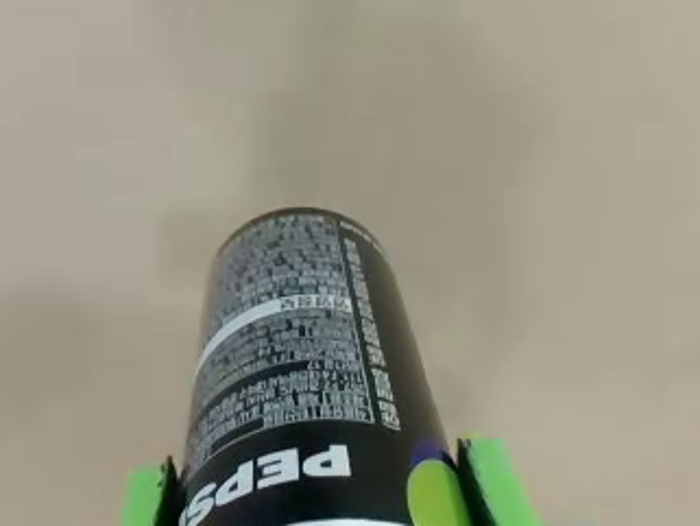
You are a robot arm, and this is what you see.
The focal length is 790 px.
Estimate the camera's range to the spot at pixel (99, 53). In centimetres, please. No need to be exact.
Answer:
32 centimetres
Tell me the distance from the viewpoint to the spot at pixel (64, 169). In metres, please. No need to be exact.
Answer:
0.33 metres
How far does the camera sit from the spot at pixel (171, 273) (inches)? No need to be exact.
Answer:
14 inches
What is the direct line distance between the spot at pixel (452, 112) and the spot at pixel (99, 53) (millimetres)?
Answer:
156 millimetres
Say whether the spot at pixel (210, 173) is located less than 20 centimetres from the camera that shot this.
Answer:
No
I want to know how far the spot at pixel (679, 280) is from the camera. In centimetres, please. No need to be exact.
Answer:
37 centimetres
